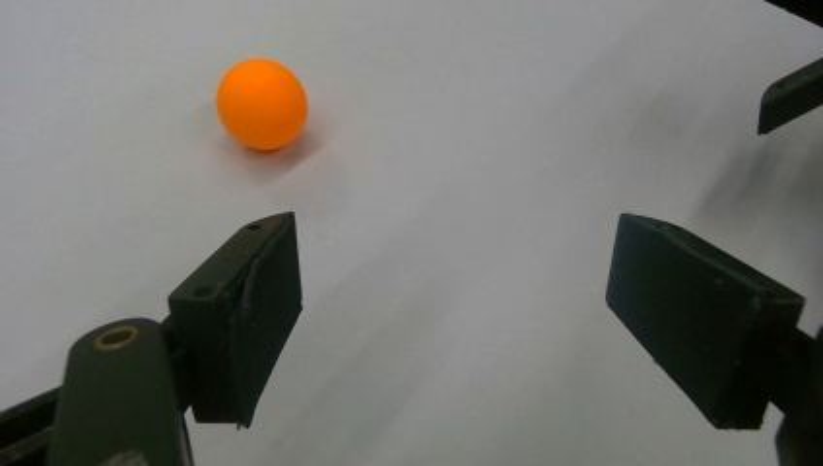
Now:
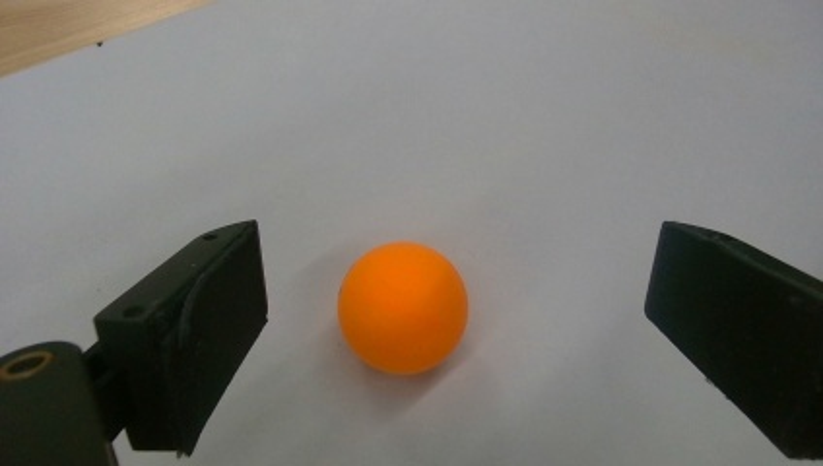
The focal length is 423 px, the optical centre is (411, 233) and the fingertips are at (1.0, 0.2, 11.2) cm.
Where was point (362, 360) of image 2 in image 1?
[237, 138]
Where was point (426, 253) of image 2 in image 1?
[274, 66]
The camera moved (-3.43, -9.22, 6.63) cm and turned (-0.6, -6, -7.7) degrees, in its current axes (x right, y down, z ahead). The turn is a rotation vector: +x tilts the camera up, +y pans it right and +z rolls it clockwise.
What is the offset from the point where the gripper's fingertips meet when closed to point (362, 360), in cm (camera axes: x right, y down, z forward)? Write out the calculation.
In image 1: (237, 138)
Lens distortion: small
With the camera's turn undone = (237, 138) rotated by (0.6, 6, 7.7) degrees = (300, 118)
Disparity in y = 118 − 360 = -242 px
Pixels from centre = 118 − 233 = -115 px
Depth = (focal length × move down − pixels from centre × move ahead) / disparity = (423 × (-9.22) − (-115) × 6.63) / (-242) = (-3900.06 − (-762.45)) / (-242) = -3137.61 / (-242) = 13.0 cm
Right of the camera = (x − centre x) × depth / focal length = (362 − 411) × 13.0 / 423 = -1.5 cm
Down from the camera = (y − centre y) × depth / focal length = (360 − 233) × 13.0 / 423 = 3.9 cm
Offset = (right, down, depth) − fingertips = (-1.5, 3.9, 13.0) − (1.0, 0.2, 11.2) = (-2.5, 3.7, 1.8) cm
Would the fingertips close on that exact spot? no
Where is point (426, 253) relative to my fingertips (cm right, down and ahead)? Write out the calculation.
In image 1: (274, 66)
Lens distortion: small
With the camera's turn undone = (274, 66) rotated by (0.6, 6, 7.7) degrees = (344, 52)
Disparity in y = 52 − 253 = -201 px
Pixels from centre = 52 − 233 = -181 px
Depth = (focal length × move down − pixels from centre × move ahead) / disparity = (423 × (-9.22) − (-181) × 6.63) / (-201) = (-3900.06 − (-1200.03)) / (-201) = -2700.03 / (-201) = 13.4 cm
Right of the camera = (x − centre x) × depth / focal length = (426 − 411) × 13.4 / 423 = 0.5 cm
Down from the camera = (y − centre y) × depth / focal length = (253 − 233) × 13.4 / 423 = 0.6 cm
Offset = (right, down, depth) − fingertips = (0.5, 0.6, 13.4) − (1.0, 0.2, 11.2) = (-0.5, 0.4, 2.2) cm
Would the fingertips close on that exact spot? no
